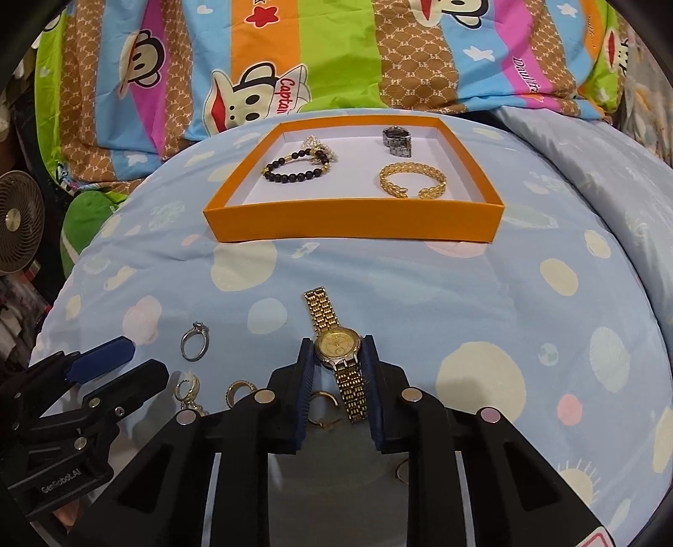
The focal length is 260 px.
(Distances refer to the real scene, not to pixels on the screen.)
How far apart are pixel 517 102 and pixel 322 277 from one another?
496 millimetres

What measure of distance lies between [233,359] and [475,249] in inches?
6.46

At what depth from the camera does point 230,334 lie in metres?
0.14

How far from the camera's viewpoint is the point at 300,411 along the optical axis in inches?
3.04

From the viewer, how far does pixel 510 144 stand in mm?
275

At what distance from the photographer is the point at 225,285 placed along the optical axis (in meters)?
0.16

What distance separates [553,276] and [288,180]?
9.43 inches

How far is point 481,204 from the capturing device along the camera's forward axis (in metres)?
0.14

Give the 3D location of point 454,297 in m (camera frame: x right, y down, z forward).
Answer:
(0.065, 0.008, 0.136)

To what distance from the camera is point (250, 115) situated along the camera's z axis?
394 mm

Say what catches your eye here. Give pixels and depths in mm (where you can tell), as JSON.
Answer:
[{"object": "orange tray", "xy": [353, 219], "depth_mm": 159}, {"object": "gold watch", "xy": [337, 346], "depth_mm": 121}, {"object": "silver watch", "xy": [398, 141], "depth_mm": 255}, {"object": "black bead bracelet", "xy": [295, 166]}, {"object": "small fan", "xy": [17, 223]}, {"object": "gold bangle", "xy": [412, 181]}]

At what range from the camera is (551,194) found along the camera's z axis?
0.19 metres

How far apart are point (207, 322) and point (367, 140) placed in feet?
0.88

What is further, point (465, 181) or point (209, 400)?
point (465, 181)

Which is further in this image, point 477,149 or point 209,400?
point 477,149

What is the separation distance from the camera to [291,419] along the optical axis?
72mm

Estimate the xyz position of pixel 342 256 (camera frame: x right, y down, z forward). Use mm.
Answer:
(2, -17, 164)

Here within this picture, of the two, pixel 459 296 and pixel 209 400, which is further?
pixel 459 296
